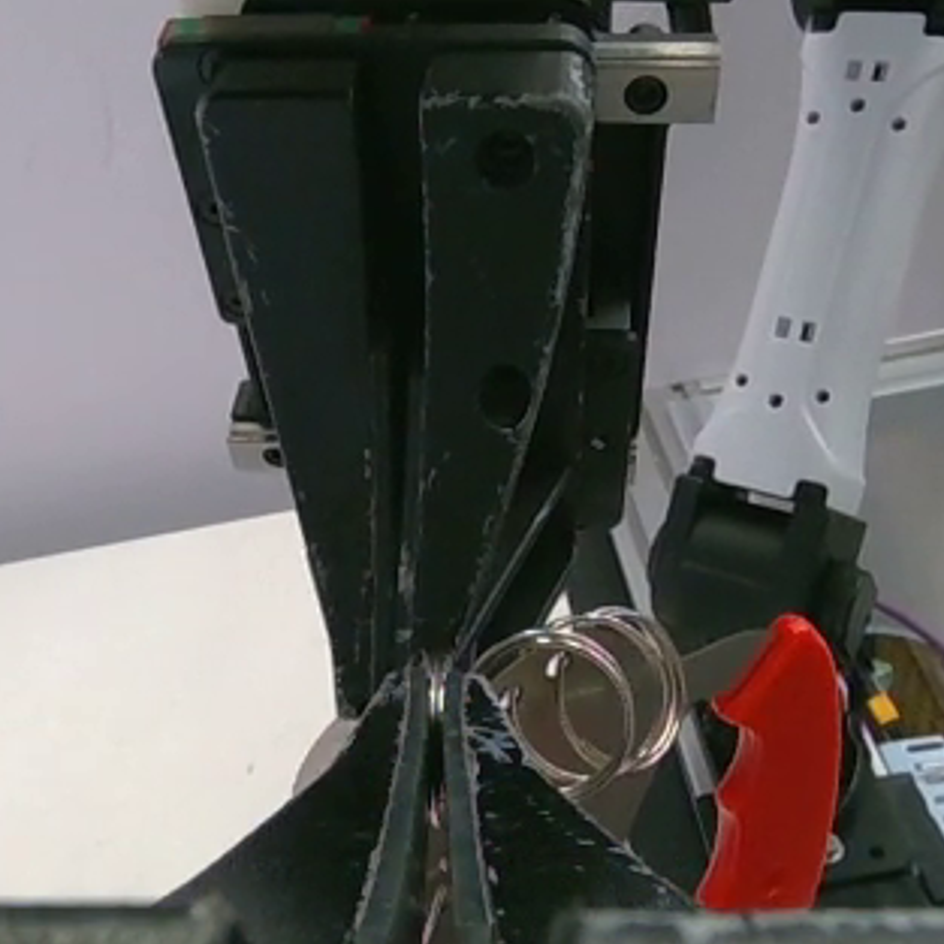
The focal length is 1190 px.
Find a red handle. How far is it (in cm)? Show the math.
Location: (785, 704)
Edges: (732, 762), (841, 770)
Size in the image = √((841 - 732)² + (770 - 762)²) = 109 px
Actual size ≈ 1.8 cm
Distance from the camera = focal length · actual size / size in the image = 1190 · 1.8 / 109 = 19.7 cm
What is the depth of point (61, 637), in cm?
72.1
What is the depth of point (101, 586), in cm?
75.5
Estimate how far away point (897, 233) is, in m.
0.458
